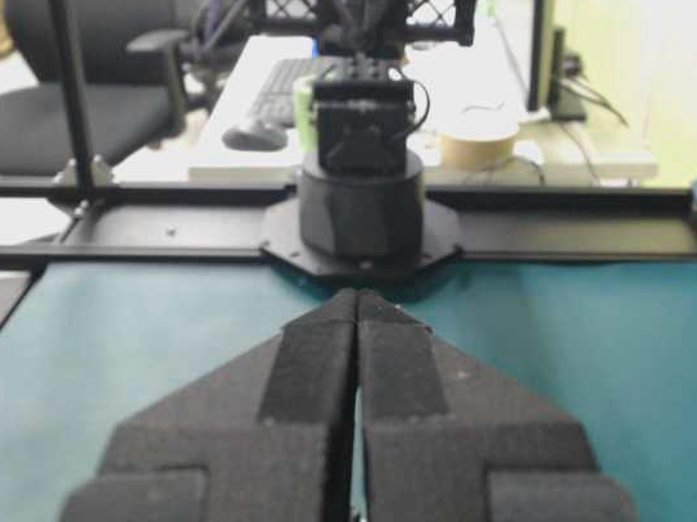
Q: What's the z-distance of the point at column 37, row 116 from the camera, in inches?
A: About 75.1in.
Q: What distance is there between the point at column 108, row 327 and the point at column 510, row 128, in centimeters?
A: About 57.0cm.
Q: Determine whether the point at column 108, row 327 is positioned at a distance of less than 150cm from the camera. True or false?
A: True.
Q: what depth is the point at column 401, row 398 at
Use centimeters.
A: About 9.9cm.
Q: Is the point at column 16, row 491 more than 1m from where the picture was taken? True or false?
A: False.
